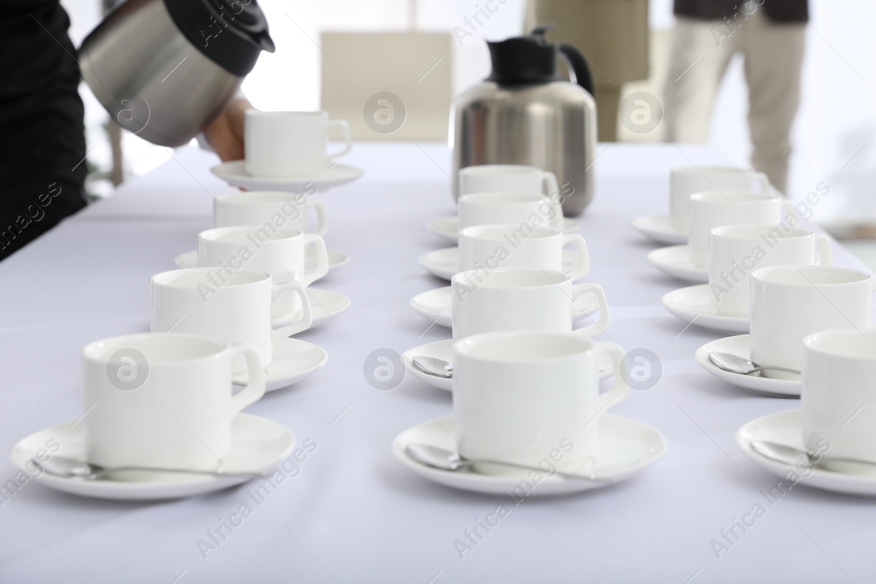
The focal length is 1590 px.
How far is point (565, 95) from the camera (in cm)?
154.0
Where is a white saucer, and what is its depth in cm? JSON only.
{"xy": [154, 484], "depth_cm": 81.7}
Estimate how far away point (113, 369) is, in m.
0.838
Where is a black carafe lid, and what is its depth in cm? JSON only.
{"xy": [208, 3], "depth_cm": 137.3}
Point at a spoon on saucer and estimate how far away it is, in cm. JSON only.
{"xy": [805, 458], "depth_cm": 85.4}
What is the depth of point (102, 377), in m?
0.842
